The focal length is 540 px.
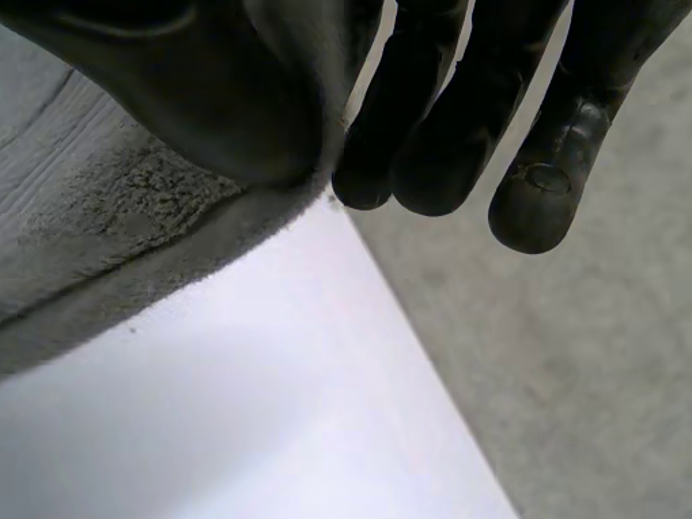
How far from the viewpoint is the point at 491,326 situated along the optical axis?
2.412ft

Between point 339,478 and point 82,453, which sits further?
point 339,478

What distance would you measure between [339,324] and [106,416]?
0.312 metres

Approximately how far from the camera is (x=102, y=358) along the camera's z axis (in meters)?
0.452

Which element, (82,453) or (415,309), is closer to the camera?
(82,453)

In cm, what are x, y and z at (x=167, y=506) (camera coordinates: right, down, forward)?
(-14.3, 19.8, 43.4)

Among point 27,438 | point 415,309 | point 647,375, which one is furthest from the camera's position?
point 415,309

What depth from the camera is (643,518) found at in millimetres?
659

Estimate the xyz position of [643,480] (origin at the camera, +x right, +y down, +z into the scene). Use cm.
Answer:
(37.1, 27.5, 65.5)

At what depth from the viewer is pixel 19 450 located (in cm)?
38.3

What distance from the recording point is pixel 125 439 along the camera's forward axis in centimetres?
43.5

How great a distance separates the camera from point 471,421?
0.762 metres

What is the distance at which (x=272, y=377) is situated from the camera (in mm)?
566

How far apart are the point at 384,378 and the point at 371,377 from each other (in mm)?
23

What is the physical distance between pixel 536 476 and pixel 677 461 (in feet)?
0.574

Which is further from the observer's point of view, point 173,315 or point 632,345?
point 632,345

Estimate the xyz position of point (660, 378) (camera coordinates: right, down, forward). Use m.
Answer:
(0.380, 0.144, 0.635)

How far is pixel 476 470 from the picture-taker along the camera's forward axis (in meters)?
0.724

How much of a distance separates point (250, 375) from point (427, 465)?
0.870 ft

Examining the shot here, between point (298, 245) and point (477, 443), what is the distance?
380mm

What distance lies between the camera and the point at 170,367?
491mm

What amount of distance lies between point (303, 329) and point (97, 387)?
0.814 feet

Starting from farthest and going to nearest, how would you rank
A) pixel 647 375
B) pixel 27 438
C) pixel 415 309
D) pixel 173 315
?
pixel 415 309 > pixel 647 375 > pixel 173 315 > pixel 27 438
